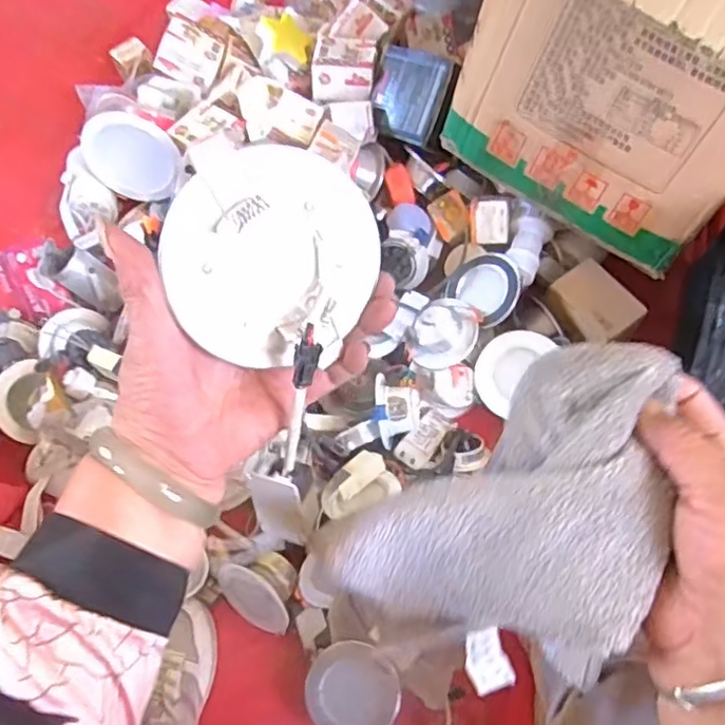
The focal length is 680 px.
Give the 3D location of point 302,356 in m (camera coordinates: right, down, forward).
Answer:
(-0.027, -0.003, 0.310)

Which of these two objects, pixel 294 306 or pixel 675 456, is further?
pixel 294 306

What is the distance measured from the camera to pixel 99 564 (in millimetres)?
302

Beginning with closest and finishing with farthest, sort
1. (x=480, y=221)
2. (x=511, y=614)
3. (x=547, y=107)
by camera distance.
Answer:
(x=511, y=614), (x=547, y=107), (x=480, y=221)

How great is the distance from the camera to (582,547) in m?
0.28

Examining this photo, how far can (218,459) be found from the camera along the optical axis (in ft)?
1.12

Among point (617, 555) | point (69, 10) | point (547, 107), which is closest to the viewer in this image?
point (617, 555)

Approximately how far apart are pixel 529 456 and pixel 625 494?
0.05m

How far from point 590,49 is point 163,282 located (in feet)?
1.91

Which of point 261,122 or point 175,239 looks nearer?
point 175,239

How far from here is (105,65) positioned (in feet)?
4.08

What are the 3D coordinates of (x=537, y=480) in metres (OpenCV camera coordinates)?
(0.075, 0.051, 0.291)

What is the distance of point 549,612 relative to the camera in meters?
0.30

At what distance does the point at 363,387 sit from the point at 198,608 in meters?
0.34

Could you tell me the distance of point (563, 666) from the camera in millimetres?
314

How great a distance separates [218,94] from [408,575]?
87.6cm

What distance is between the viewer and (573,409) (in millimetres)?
298

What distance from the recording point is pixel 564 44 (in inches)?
28.04

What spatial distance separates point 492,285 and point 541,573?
605 millimetres

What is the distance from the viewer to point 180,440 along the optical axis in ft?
1.08

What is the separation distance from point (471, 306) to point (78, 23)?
100.4cm

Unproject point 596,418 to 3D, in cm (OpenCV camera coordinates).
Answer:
(9.9, 2.4, 28.6)

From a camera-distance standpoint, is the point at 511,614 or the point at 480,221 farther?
the point at 480,221
